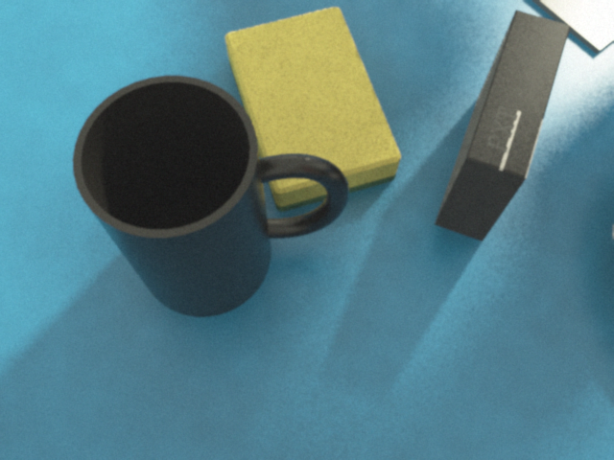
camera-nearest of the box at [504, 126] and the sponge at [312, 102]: the box
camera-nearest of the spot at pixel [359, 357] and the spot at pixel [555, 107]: the spot at pixel [359, 357]
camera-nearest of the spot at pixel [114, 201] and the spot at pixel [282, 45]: the spot at pixel [114, 201]
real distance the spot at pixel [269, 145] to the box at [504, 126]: 11.5 cm
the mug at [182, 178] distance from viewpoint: 32.4 cm
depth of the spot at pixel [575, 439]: 30.4 cm
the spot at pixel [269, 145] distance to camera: 33.3 cm
